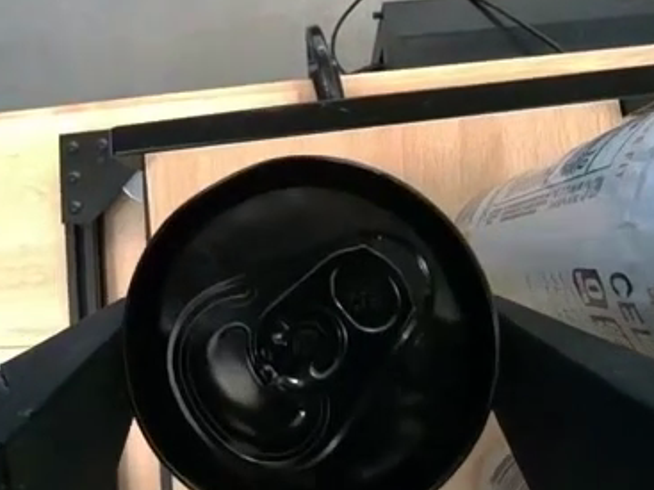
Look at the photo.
How far is the point at <56, 394> from me, looking through this camera, in inches?
2.6
Which is at less depth: the point at <225, 82> or the point at <492, 200>?
point at <492, 200>
Is the point at <430, 164> out past 4in from the camera?
Yep.
